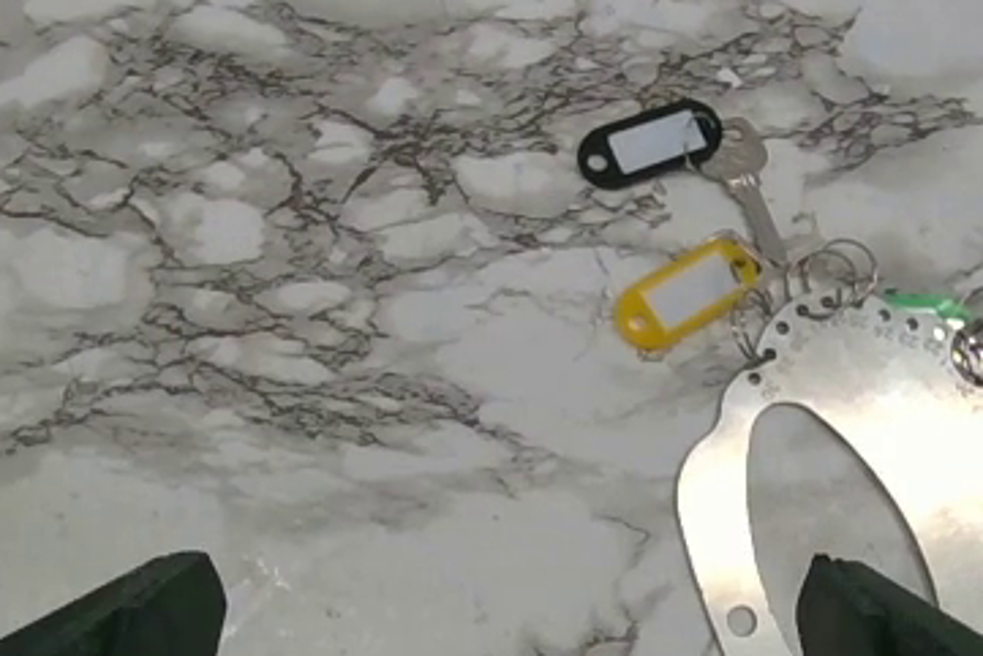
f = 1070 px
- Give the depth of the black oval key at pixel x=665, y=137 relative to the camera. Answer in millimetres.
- 344 millimetres
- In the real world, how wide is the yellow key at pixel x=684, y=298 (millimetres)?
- 22 millimetres
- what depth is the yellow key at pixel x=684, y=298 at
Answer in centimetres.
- 33.3 centimetres
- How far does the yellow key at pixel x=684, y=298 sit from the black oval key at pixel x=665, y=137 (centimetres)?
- 5.5 centimetres
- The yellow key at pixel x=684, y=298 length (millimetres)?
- 50 millimetres
